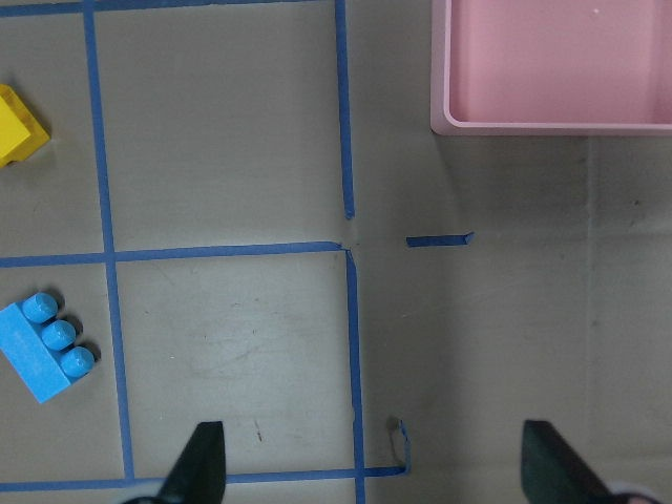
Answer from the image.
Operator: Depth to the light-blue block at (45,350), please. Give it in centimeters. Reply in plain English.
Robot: Seen from the camera, the light-blue block at (45,350) lies at a depth of 46.4 cm.
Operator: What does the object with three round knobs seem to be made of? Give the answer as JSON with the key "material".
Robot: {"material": "plastic"}
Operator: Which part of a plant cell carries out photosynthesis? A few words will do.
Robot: The chloroplasts
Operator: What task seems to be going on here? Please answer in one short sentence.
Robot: A gripper seems to be getting ready to pick up toy blocks, perhaps to put them in the pink bin.
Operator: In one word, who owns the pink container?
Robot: Unknown
